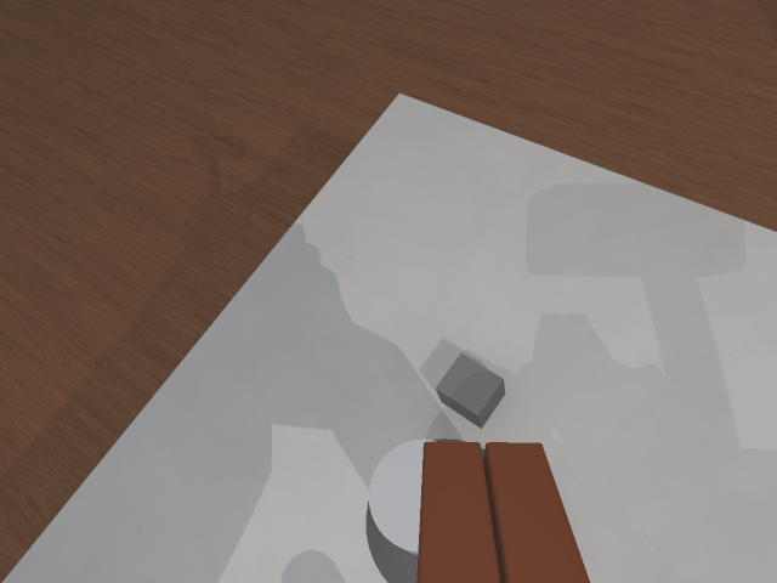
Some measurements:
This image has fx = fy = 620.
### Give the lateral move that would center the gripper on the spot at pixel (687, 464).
137 mm right

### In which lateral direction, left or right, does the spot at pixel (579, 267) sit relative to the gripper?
right

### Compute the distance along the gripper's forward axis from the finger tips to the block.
183 mm

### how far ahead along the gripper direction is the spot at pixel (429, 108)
398 mm

